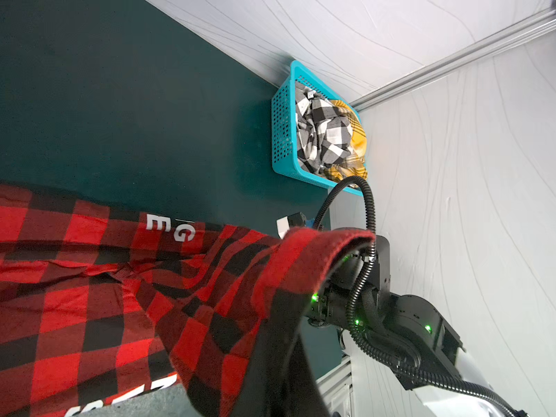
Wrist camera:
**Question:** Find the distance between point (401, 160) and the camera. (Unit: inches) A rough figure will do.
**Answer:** 25 inches

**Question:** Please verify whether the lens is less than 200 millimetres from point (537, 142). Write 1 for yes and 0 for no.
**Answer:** 0

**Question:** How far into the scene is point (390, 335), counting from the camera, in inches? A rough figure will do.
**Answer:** 10 inches

